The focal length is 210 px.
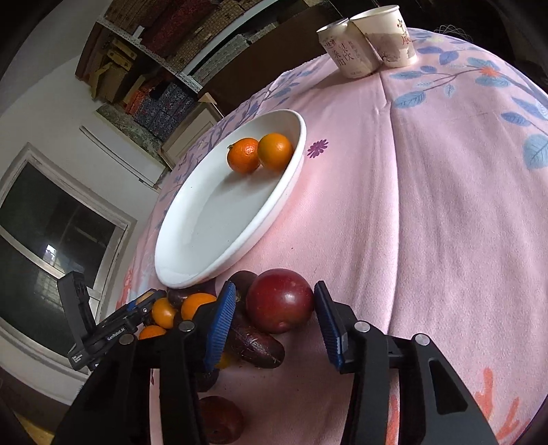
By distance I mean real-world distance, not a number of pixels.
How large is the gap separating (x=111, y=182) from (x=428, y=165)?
1616 millimetres

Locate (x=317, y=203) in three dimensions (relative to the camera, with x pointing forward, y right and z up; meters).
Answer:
(0.167, 0.034, 0.024)

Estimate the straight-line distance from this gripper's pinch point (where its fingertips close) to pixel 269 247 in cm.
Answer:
5.7

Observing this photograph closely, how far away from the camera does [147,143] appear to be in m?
1.333

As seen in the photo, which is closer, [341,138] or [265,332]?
[265,332]

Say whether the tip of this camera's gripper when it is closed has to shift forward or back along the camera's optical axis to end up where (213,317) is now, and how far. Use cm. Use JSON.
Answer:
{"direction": "back", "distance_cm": 4.3}

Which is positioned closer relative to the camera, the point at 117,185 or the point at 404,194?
the point at 404,194

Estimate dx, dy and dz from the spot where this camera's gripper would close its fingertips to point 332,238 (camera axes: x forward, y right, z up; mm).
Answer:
(13, 38, 33)

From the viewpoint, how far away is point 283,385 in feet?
0.356

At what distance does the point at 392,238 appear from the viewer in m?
0.111

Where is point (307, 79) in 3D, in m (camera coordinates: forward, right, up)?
(0.328, 0.061, 0.300)

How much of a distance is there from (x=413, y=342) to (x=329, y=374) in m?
0.053

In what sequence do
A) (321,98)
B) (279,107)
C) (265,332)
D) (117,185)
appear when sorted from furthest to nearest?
(117,185), (279,107), (321,98), (265,332)

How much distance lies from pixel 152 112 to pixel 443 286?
5.764 ft

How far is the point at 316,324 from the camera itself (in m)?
0.117

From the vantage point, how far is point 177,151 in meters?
1.326

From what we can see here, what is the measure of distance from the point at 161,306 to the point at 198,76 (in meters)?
1.312

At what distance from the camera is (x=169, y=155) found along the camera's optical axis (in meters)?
1.362

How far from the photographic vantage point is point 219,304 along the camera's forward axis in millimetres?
96

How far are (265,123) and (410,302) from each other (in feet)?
0.893

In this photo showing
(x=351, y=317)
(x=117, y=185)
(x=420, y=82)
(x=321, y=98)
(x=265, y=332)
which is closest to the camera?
(x=351, y=317)

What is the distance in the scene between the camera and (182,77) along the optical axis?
919 mm

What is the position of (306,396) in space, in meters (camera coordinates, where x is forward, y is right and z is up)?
(0.095, 0.018, -0.095)

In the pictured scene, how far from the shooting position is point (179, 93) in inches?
42.26

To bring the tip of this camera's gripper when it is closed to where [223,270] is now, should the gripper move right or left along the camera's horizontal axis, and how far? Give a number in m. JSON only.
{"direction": "left", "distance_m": 0.044}

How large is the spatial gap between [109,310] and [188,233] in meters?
1.188

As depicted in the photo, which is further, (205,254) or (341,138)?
(205,254)
